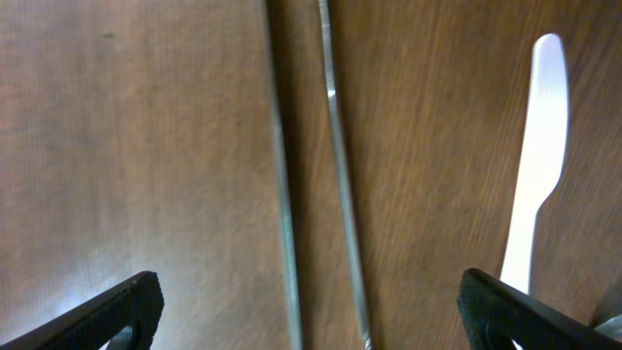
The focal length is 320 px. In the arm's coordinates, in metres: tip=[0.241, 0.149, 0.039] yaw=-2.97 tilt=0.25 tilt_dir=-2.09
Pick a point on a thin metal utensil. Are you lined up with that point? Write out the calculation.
Thin metal utensil: pixel (328, 71)
Spot straight below the gripper: (291, 220)
Error right in the image ≈ 0.016 m
Error up in the image ≈ 0.065 m
Image right, in the arm's axes = (cos(yaw), sin(yaw)) = (cos(-2.97), sin(-2.97)) = (-0.985, -0.171)
Image up, in the arm's axes = (-sin(yaw), cos(yaw)) = (0.171, -0.985)
Move = error right · image right + error up · image up = 0.016 · (-0.985, -0.171) + 0.065 · (0.171, -0.985) = (-0.005, -0.067) m
New position = tip + move = (0.241, 0.149) + (-0.005, -0.067) = (0.236, 0.082) m
Distance to move = √((-0.005)² + (-0.067)²) = 0.067 m
Lined up (within 0.02 m)? 0.067 ≥ 0.02, so no
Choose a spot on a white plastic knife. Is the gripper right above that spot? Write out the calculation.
White plastic knife: pixel (540, 164)
Spot straight below the gripper: (291, 220)
Error right in the image ≈ 0.126 m
Error up in the image ≈ 0.023 m
Image right, in the arm's axes = (cos(yaw), sin(yaw)) = (cos(-2.97), sin(-2.97)) = (-0.985, -0.171)
Image up, in the arm's axes = (-sin(yaw), cos(yaw)) = (0.171, -0.985)
Move = error right · image right + error up · image up = 0.126 · (-0.985, -0.171) + 0.023 · (0.171, -0.985) = (-0.120, -0.044) m
New position = tip + move = (0.241, 0.149) + (-0.120, -0.044) = (0.121, 0.105) m
Distance to move = √((-0.120)² + (-0.044)²) = 0.128 m
Lined up (within 0.02 m)? 0.128 ≥ 0.02, so no
